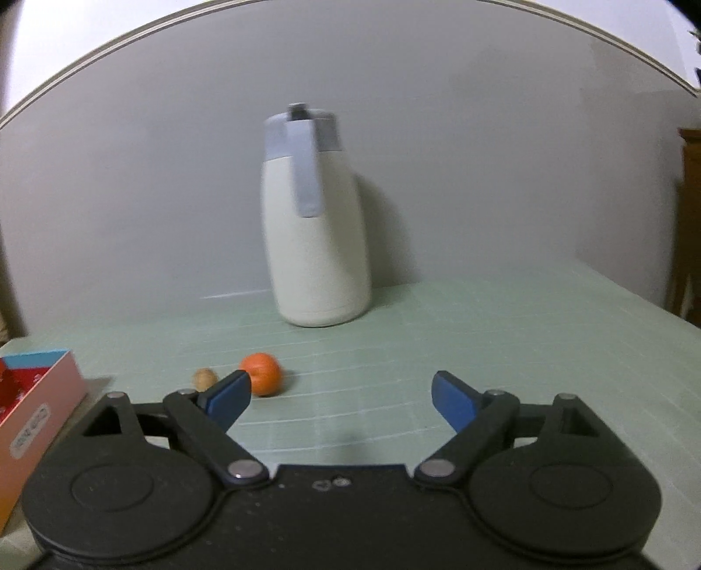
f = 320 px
Query: Straight-line distance, the point at (370, 191) to the point at (330, 159)? Use cm. Return JSON.
Result: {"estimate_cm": 13.5}
Query: How much distance separates the camera from the point at (370, 191)? Use cm. Return JSON.
Result: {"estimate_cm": 46.1}
Query: Determine whether the point at (378, 438) is located at a distance greater than 9 cm from the camera. Return JSON.
Result: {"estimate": true}
Query: camera to the point at (426, 46) distance pls
Use cm. Return JSON.
Result: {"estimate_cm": 38.5}
Query: Which is nearer in depth, the point at (330, 159) or the point at (198, 85)? Return JSON.
Result: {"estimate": "point at (330, 159)"}
